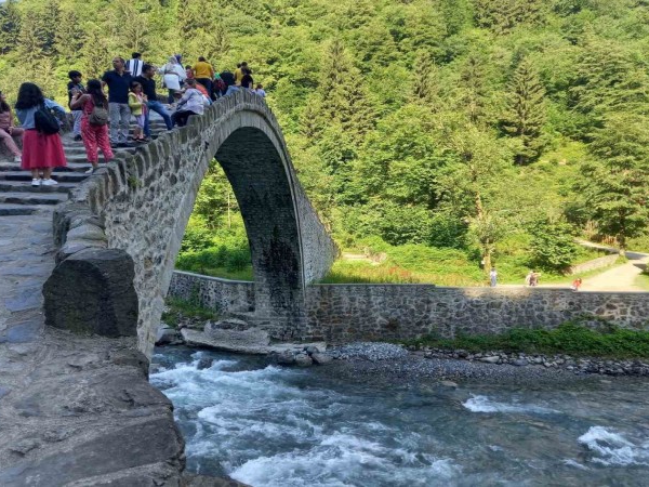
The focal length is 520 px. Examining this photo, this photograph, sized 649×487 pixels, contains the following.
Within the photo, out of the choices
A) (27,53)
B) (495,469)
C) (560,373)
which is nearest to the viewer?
(495,469)

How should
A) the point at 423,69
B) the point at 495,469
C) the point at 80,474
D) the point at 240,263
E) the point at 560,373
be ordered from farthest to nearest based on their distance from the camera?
the point at 423,69 → the point at 240,263 → the point at 560,373 → the point at 495,469 → the point at 80,474

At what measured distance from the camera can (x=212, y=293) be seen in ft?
60.8

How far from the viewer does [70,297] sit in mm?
2476

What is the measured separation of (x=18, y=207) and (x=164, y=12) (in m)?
59.9

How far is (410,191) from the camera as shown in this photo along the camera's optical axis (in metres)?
26.0

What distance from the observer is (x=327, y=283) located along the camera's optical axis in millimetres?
18116

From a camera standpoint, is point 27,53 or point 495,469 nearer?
point 495,469

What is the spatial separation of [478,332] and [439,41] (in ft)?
124

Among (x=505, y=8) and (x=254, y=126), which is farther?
(x=505, y=8)

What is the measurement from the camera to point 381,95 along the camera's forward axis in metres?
39.0

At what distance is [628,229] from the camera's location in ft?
73.7

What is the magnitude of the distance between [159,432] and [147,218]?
4.63m

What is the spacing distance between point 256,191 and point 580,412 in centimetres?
1064

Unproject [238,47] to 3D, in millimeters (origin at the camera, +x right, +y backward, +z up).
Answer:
(-7461, -44620, 17001)

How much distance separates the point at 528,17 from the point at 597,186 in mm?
36995

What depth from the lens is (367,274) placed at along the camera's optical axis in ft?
63.0

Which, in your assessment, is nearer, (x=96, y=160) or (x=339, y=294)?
(x=96, y=160)

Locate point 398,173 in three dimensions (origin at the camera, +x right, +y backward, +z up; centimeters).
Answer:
(379, -2664, 358)

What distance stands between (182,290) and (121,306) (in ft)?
57.6

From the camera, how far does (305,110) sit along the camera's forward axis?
35.5m

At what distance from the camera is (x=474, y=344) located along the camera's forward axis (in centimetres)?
1610

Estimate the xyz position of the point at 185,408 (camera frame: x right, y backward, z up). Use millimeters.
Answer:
(-3307, -12215, -3921)
